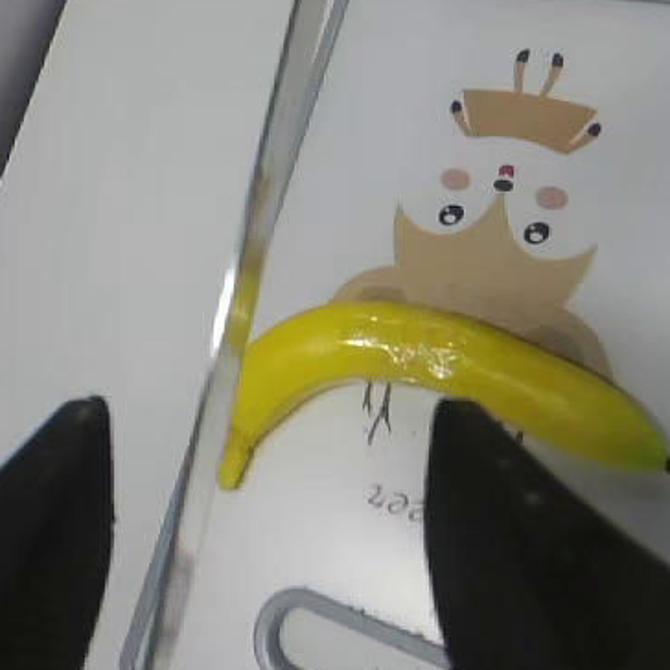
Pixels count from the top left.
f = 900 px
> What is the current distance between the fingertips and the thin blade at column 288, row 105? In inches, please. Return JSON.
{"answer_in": 13}
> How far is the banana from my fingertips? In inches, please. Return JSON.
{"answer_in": 10}
